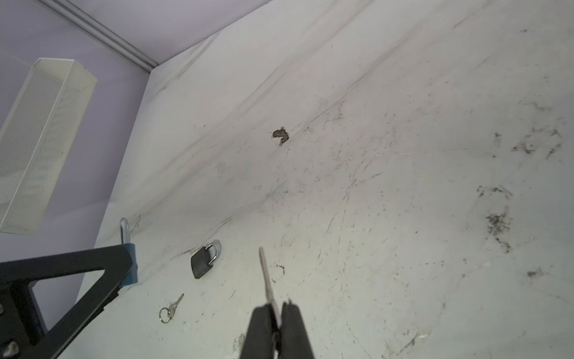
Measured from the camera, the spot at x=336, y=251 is 29.4 centimeters away.
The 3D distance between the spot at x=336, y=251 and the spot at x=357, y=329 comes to 6.7 centimeters.
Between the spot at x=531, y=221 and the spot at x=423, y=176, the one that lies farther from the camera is the spot at x=423, y=176.
